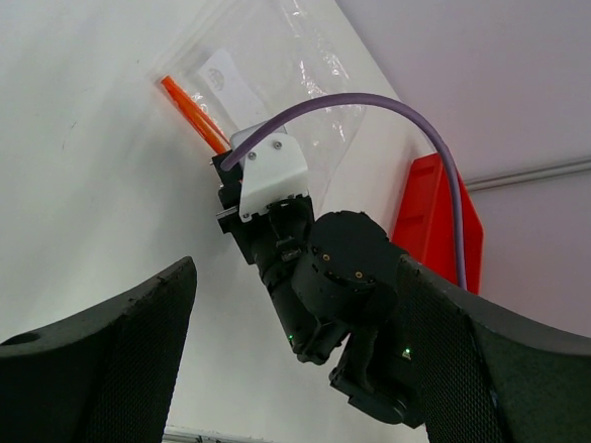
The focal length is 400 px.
1. The surface at (269, 201) is how far from the camera? A rough figure will do. Write numbers in words.
Twelve inches
2. What's the depth of the surface at (305, 280) in this frame? A rough figure will do. Write numbers in words.
Ten inches
3. Any idea how far the surface at (269, 201) is from the surface at (305, 280)? A rough figure will do. Write numbers in words.
Three inches
4. Is the surface at (54, 281) less than 14 inches out from the lens? True or false?
True
5. Does the camera see the surface at (217, 413) from a shorter distance than the surface at (516, 22)? True or false?
True
